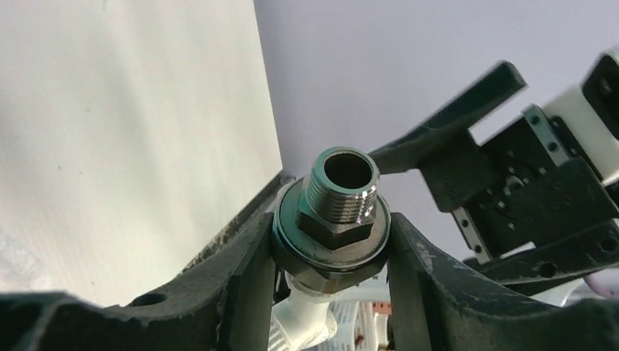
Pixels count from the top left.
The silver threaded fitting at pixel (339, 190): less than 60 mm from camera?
No
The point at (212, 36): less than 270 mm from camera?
No
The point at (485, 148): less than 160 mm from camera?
No
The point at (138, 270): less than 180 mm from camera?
No
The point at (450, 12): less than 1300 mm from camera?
Yes
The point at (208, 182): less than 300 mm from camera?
No
